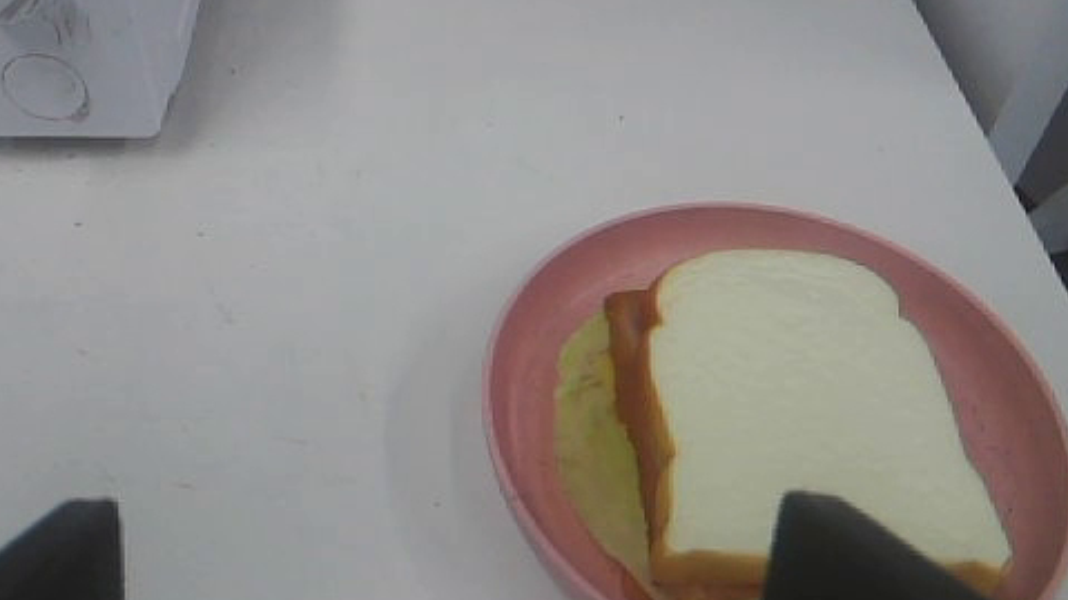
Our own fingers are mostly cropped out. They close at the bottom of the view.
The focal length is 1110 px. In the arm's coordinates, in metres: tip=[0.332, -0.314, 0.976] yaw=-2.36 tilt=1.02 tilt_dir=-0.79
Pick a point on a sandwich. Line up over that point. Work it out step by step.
Sandwich: pixel (803, 411)
Spot straight below the gripper: below the picture
Offset right in the picture ~ 0.126 m
Offset up in the picture ~ 0.141 m
Picture right, in the arm's axes = (cos(yaw), sin(yaw)) = (cos(-2.36), sin(-2.36)) = (-0.710, -0.704)
Picture up, in the arm's axes = (-sin(yaw), cos(yaw)) = (0.704, -0.710)
Move = offset right * picture right + offset up * picture up = 0.126 * (-0.710, -0.704) + 0.141 * (0.704, -0.710) = (0.010, -0.189) m
Goal = tip + move = (0.332, -0.314) + (0.010, -0.189) = (0.342, -0.503) m
Length of the move = sqrt(0.010**2 + (-0.189)**2) = 0.189 m
Already lined up (within 0.02 m)? 0.189 >= 0.02, so no
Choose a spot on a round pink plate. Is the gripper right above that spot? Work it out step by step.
Round pink plate: pixel (516, 355)
Spot straight below the gripper: below the picture
Offset right in the picture ~ 0.036 m
Offset up in the picture ~ 0.188 m
Picture right, in the arm's axes = (cos(yaw), sin(yaw)) = (cos(-2.36), sin(-2.36)) = (-0.710, -0.704)
Picture up, in the arm's axes = (-sin(yaw), cos(yaw)) = (0.704, -0.710)
Move = offset right * picture right + offset up * picture up = 0.036 * (-0.710, -0.704) + 0.188 * (0.704, -0.710) = (0.107, -0.159) m
Goal = tip + move = (0.332, -0.314) + (0.107, -0.159) = (0.439, -0.473) m
Length of the move = sqrt(0.107**2 + (-0.159)**2) = 0.192 m
Lined up (within 0.02 m)? 0.192 >= 0.02, so no
